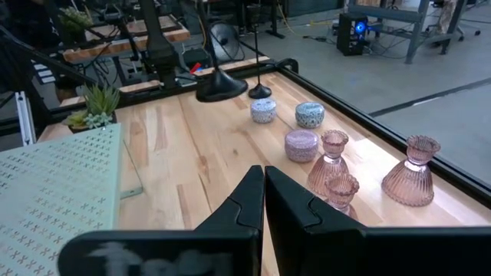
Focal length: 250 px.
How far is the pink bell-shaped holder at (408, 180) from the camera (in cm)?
36.2
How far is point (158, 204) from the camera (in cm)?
41.6
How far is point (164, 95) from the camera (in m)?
0.77
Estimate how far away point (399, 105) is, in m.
2.18
